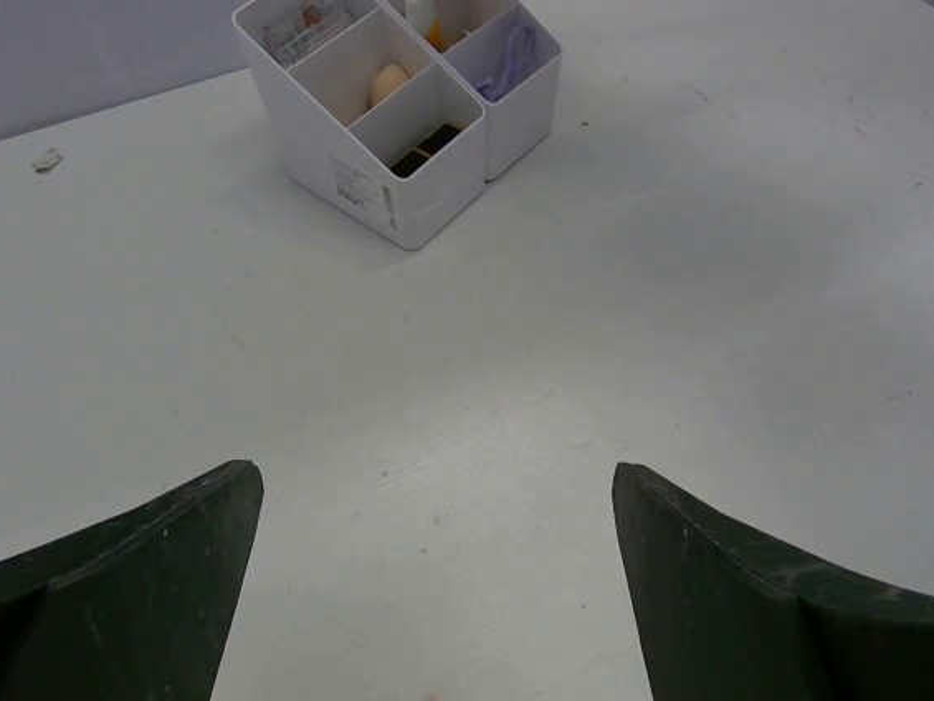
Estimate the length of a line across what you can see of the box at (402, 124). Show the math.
Real size ≈ 22.3 cm
Edge pixels: (271, 124), (551, 124)
Size in pixels = 551 - 271 = 280 px
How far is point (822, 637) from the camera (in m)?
0.063
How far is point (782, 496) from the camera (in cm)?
38.4
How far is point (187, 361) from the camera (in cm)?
45.1
